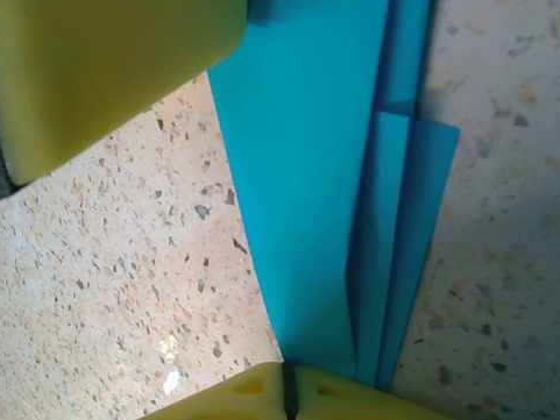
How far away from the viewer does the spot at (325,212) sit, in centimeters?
It's about 7.6 centimeters away.
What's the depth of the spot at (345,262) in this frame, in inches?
The spot at (345,262) sits about 3.0 inches away.
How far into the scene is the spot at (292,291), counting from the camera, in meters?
Around 0.084 meters.
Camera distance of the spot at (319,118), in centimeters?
About 7.2 centimeters from the camera.
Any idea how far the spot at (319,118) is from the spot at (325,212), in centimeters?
The distance is about 1.5 centimeters.
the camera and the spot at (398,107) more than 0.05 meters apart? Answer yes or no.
yes
